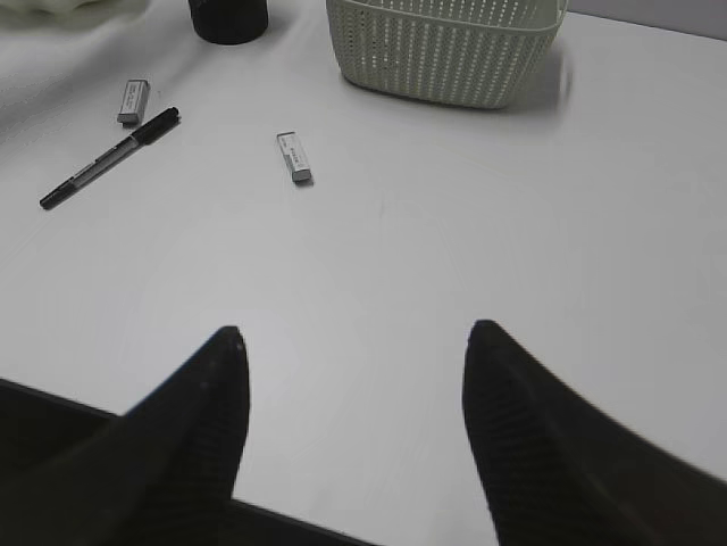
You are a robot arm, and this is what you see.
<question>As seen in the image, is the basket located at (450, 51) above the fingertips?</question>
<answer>yes</answer>
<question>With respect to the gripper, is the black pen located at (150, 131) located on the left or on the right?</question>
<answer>left</answer>
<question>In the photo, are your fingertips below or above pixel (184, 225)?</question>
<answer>below</answer>
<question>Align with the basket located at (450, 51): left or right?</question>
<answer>right</answer>
